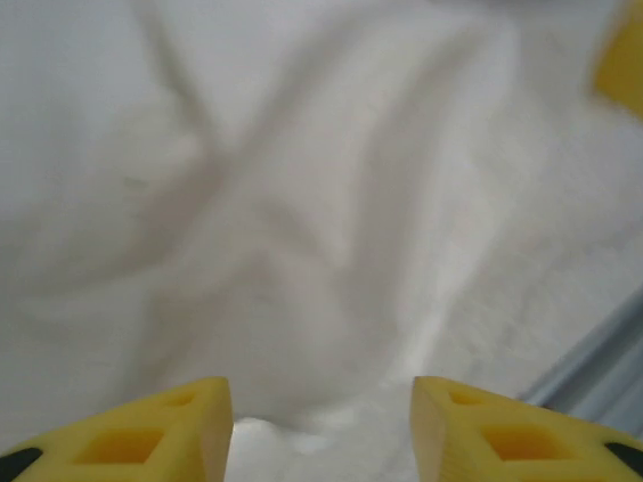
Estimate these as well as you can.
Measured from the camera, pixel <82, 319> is 5.9 inches away.
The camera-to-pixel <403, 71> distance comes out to 7.9 inches.
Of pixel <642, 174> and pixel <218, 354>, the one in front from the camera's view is pixel <218, 354>.
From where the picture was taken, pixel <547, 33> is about 9.3 inches away.
